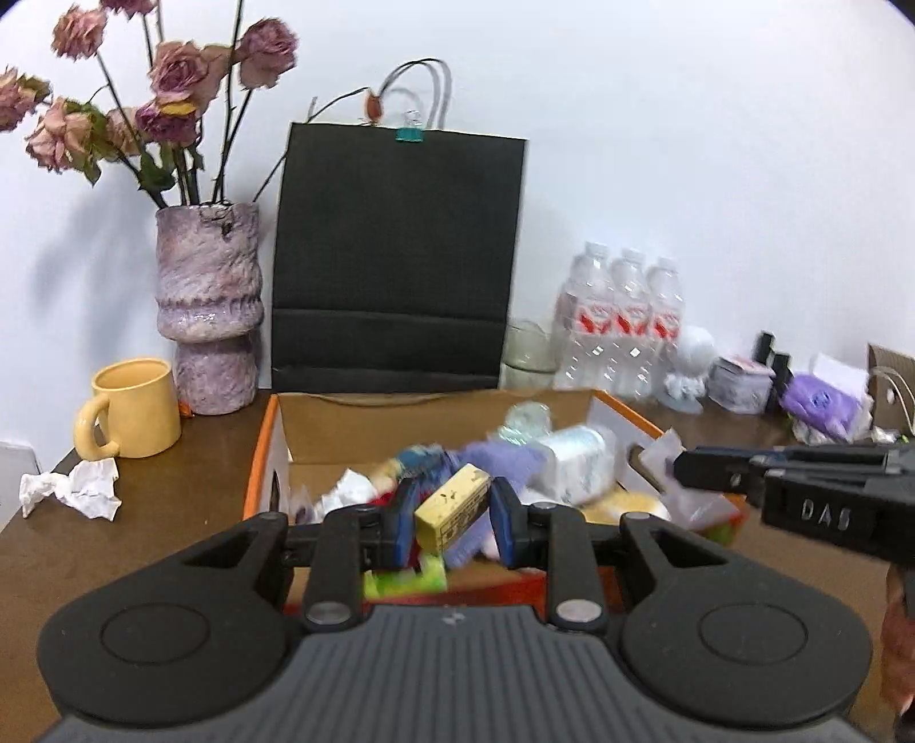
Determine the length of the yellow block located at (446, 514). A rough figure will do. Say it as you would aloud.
Three centimetres.
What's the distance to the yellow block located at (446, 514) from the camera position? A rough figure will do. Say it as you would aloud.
Fourteen centimetres.
